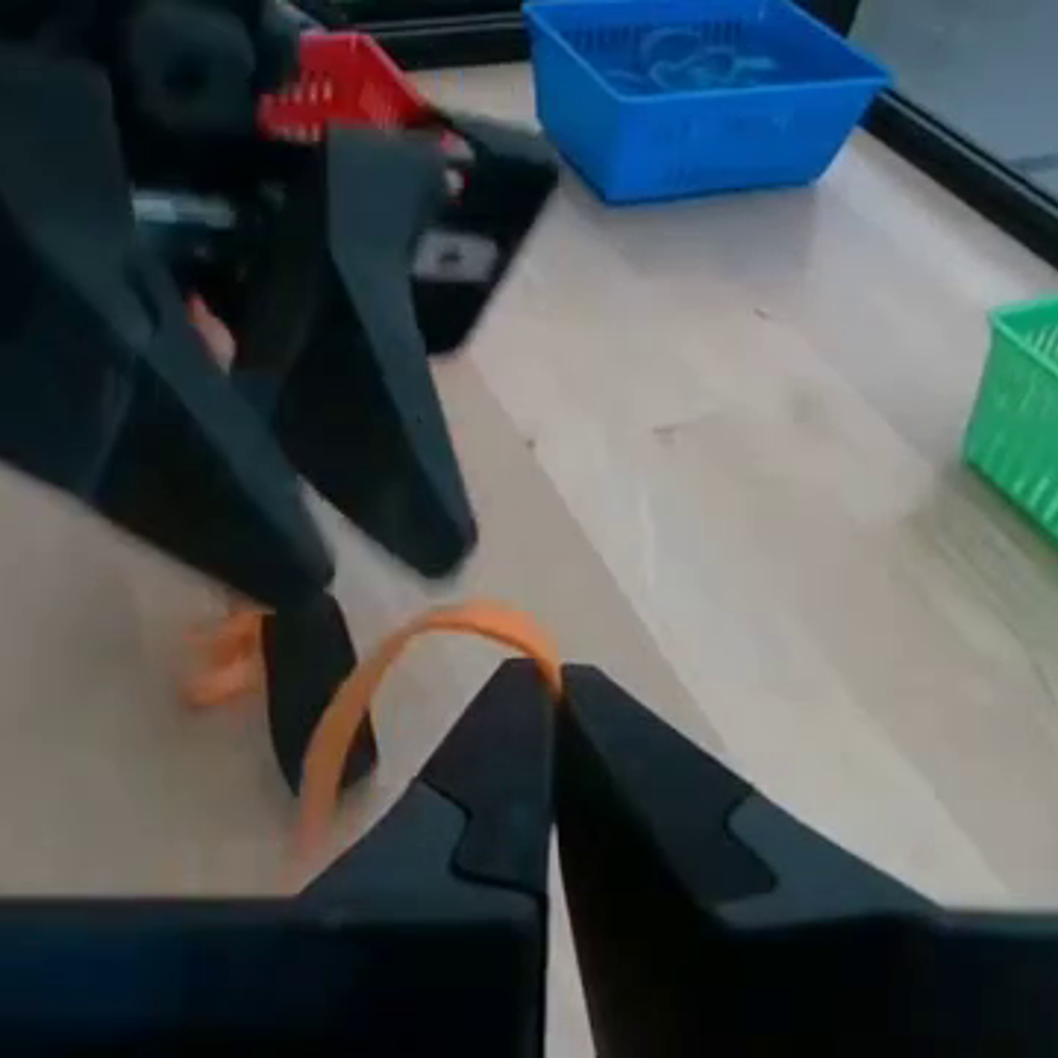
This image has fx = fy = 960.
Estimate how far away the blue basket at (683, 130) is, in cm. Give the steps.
Physical size ≈ 15.8 cm
Edges: (539, 101), (868, 101)
Size in pixels = 868 − 539 = 329 px
Depth = focal length × physical size / size in pixels = 960 × 15.8 / 329 = 46.1 cm
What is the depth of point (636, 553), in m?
0.310
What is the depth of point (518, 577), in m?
0.299
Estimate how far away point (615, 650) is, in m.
0.283
